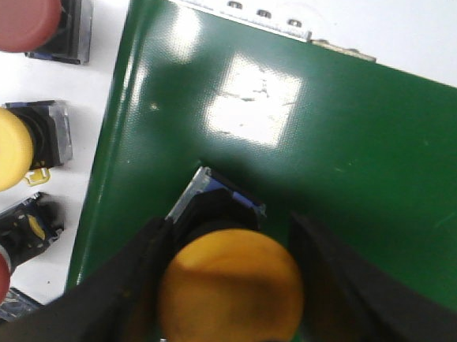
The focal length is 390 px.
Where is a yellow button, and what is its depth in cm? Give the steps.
Location: (5, 151)
Edge pixels: (5, 109), (5, 189)
Span in the image = 189 − 109 = 80 px
Actual span ≈ 3.4 cm
Distance = focal length × actual span / span in the image = 390 × 3.4 / 80 = 16.6 cm
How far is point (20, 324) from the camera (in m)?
0.066
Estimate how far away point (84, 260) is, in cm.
17.6
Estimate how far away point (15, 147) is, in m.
0.163
